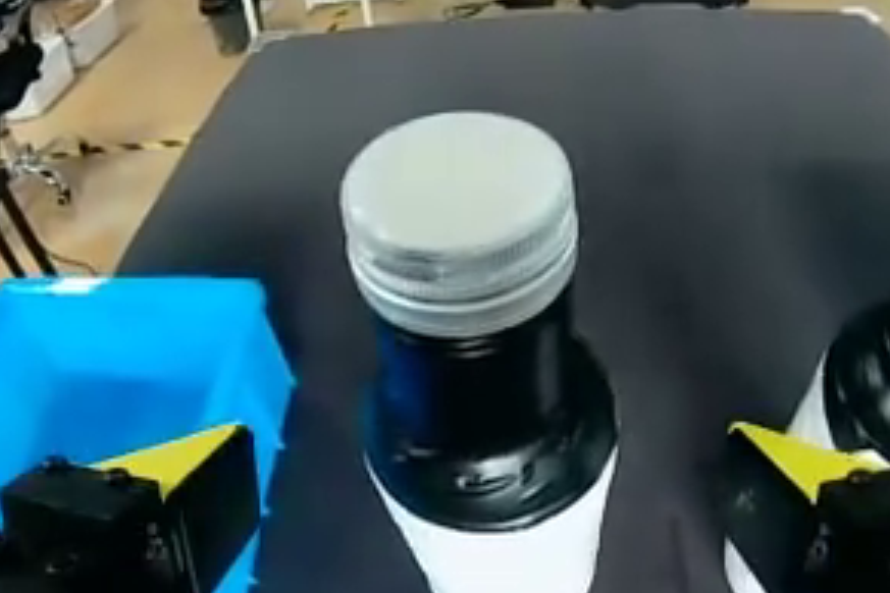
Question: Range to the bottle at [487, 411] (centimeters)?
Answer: approx. 11.6 centimeters

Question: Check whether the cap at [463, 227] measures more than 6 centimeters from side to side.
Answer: no

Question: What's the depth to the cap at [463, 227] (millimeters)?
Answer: approx. 97 millimeters

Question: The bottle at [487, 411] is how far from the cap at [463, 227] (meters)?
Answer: approx. 0.040 meters

